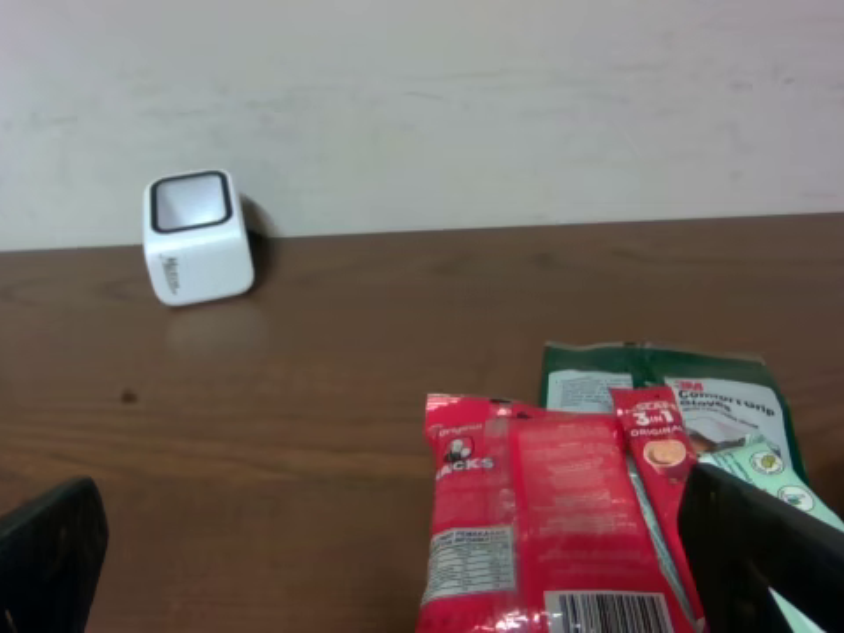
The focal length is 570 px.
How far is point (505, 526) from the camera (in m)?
0.246
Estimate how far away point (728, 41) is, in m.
0.490
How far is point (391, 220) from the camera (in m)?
0.606
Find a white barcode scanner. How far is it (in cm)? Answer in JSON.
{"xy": [197, 245], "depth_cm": 48.3}
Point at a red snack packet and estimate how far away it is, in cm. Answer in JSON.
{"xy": [651, 419], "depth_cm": 27.9}
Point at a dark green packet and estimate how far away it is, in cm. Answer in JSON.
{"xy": [728, 394], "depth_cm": 33.2}
